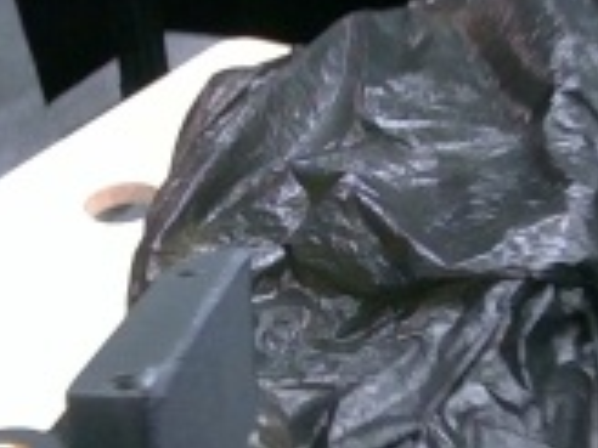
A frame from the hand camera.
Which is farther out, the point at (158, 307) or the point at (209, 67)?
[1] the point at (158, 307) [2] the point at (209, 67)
2
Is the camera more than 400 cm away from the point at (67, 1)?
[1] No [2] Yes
1
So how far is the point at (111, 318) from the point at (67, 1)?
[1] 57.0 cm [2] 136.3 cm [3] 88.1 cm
2
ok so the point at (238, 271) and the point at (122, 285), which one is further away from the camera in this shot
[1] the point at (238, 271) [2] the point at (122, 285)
2
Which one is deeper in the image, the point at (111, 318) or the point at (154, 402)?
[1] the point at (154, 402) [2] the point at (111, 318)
2
